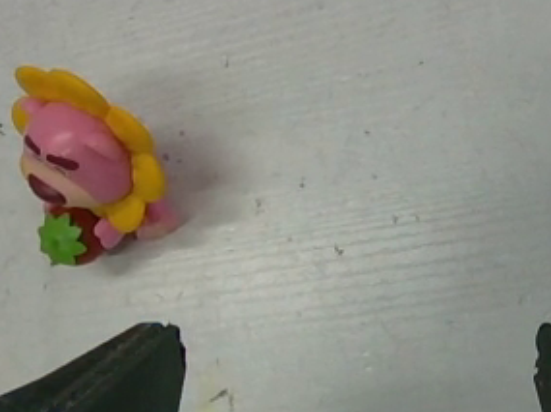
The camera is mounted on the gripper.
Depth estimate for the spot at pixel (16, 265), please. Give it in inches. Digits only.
11.2

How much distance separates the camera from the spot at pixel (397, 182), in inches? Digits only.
9.8

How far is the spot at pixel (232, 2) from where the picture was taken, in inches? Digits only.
11.0

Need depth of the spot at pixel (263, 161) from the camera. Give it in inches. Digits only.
10.4

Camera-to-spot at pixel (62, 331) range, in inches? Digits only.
10.8

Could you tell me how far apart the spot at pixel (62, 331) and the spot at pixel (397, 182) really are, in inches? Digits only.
5.0

